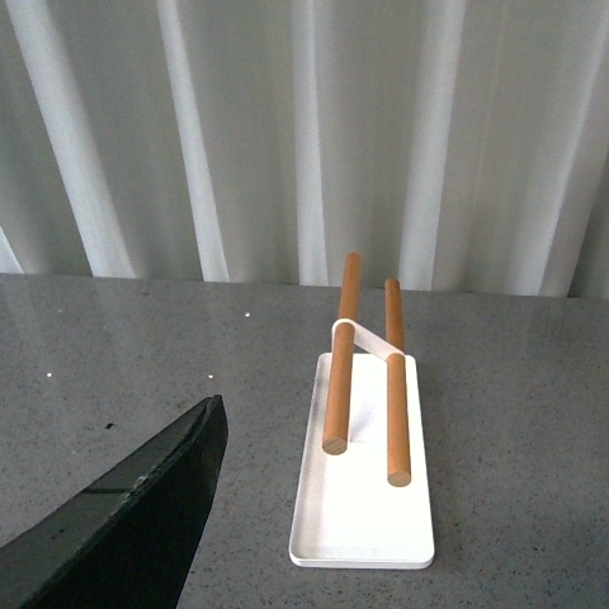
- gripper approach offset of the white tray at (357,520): 179mm.
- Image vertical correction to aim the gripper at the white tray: Down.
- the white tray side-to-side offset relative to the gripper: Left by 27mm.
